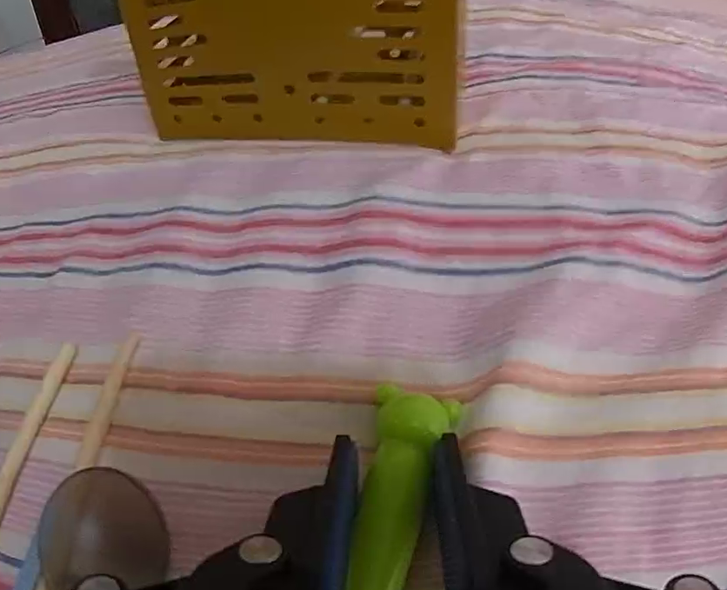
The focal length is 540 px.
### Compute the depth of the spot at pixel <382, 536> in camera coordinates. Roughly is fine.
4 inches

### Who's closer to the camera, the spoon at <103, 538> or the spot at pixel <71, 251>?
the spoon at <103, 538>

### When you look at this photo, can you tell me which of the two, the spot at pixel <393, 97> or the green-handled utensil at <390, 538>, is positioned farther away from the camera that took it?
the spot at pixel <393, 97>

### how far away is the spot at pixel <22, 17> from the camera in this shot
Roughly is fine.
53 inches

